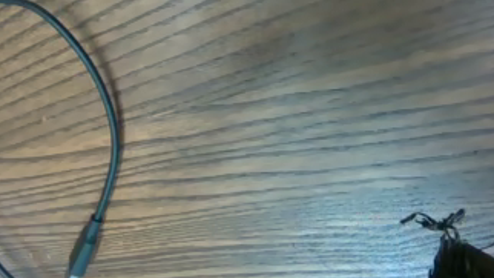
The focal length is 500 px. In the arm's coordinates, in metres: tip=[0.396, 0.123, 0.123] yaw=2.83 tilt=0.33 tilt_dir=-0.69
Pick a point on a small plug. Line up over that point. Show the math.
Small plug: at (85, 246)
Spot straight below the gripper: (284, 75)
Error right in the picture ≈ -0.097 m
Error up in the picture ≈ -0.102 m
Picture right, in the arm's axes = (cos(yaw), sin(yaw)) = (cos(2.83), sin(2.83)) = (-0.952, 0.307)
Picture up, in the arm's axes = (-sin(yaw), cos(yaw)) = (-0.307, -0.952)
Move = error right · picture right + error up · picture up = -0.097 · (-0.952, 0.307) + (-0.102) · (-0.307, -0.952) = (0.124, 0.067) m
Target = tip + move = (0.396, 0.123) + (0.124, 0.067) = (0.520, 0.190) m
Length of the move = √(0.124² + 0.067²) = 0.141 m
Lined up before moving (within 0.02 m)? 0.141 ≥ 0.02, so no
